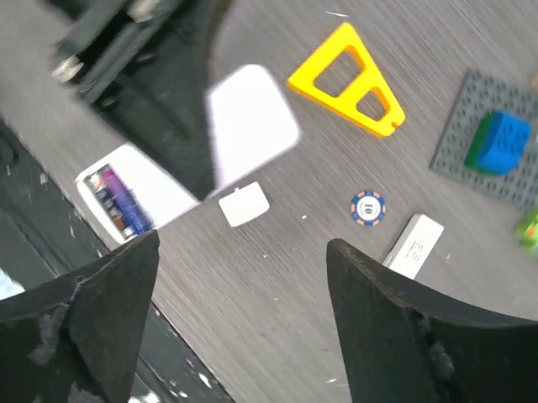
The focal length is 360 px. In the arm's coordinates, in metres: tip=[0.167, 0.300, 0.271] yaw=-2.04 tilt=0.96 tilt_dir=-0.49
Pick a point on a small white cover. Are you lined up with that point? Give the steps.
Small white cover: at (243, 204)
Going straight down, the gripper lands at: (239, 234)
Error right in the picture ≈ 0.004 m
Error up in the picture ≈ 0.034 m
Picture right, in the arm's axes = (cos(yaw), sin(yaw)) = (cos(-2.04), sin(-2.04)) = (-0.452, -0.892)
Picture up, in the arm's axes = (-sin(yaw), cos(yaw)) = (0.892, -0.452)
Move = error right × picture right + error up × picture up = 0.004 × (-0.452, -0.892) + 0.034 × (0.892, -0.452) = (0.029, -0.019) m
Target = tip + move = (0.167, 0.300) + (0.029, -0.019) = (0.196, 0.281) m
Distance to move = √(0.029² + (-0.019)²) = 0.035 m
Lined up (within 0.02 m)? 0.035 ≥ 0.02, so no
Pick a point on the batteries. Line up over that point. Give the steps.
Batteries: at (117, 201)
Going straight down, the gripper lands at: (239, 234)
Error right in the picture ≈ -0.075 m
Error up in the picture ≈ 0.022 m
Picture right, in the arm's axes = (cos(yaw), sin(yaw)) = (cos(-2.04), sin(-2.04)) = (-0.452, -0.892)
Picture up, in the arm's axes = (-sin(yaw), cos(yaw)) = (0.892, -0.452)
Move = error right × picture right + error up × picture up = -0.075 × (-0.452, -0.892) + 0.022 × (0.892, -0.452) = (0.054, 0.057) m
Target = tip + move = (0.167, 0.300) + (0.054, 0.057) = (0.221, 0.357) m
Distance to move = √(0.054² + 0.057²) = 0.079 m
Already lined up (within 0.02 m)? 0.079 ≥ 0.02, so no
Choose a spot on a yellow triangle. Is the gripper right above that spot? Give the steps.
Yellow triangle: at (345, 39)
Going straight down, the gripper lands at: (239, 234)
Error right in the picture ≈ 0.116 m
Error up in the picture ≈ 0.219 m
Picture right, in the arm's axes = (cos(yaw), sin(yaw)) = (cos(-2.04), sin(-2.04)) = (-0.452, -0.892)
Picture up, in the arm's axes = (-sin(yaw), cos(yaw)) = (0.892, -0.452)
Move = error right × picture right + error up × picture up = 0.116 × (-0.452, -0.892) + 0.219 × (0.892, -0.452) = (0.143, -0.202) m
Target = tip + move = (0.167, 0.300) + (0.143, -0.202) = (0.310, 0.098) m
Distance to move = √(0.143² + (-0.202)²) = 0.247 m
Lined up (within 0.02 m)? 0.247 ≥ 0.02, so no
